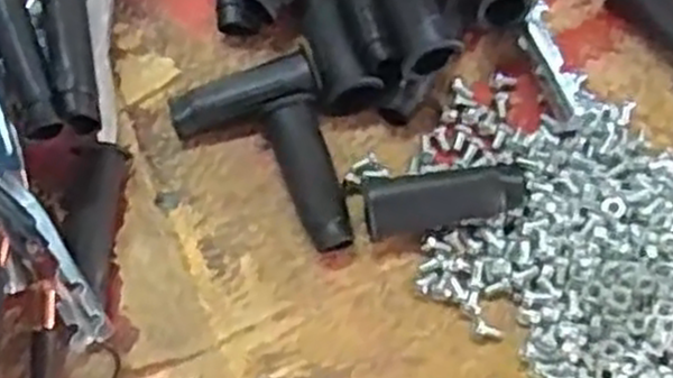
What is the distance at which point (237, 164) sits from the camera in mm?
348

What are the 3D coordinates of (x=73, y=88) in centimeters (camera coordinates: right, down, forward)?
(-9.0, -3.4, 28.5)

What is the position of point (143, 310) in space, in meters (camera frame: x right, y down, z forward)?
(-0.074, 0.046, 0.325)

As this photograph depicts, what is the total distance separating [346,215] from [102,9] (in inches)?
4.97

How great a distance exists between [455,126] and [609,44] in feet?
0.276

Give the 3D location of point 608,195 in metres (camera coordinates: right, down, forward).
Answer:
(0.105, 0.002, 0.351)

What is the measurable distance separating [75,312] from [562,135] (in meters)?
0.207

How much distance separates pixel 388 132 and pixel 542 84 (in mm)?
69

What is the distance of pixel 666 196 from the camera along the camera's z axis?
13.79 inches

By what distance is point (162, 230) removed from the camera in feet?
1.101

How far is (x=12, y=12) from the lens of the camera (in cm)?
28.8

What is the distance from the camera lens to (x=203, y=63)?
36.3 centimetres

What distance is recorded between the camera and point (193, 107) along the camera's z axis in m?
0.341

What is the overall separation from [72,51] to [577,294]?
0.205 m

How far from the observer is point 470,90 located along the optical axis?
1.216 feet

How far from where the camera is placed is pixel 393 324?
0.336 metres

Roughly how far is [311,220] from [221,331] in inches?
2.13

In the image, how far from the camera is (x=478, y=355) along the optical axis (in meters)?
0.336
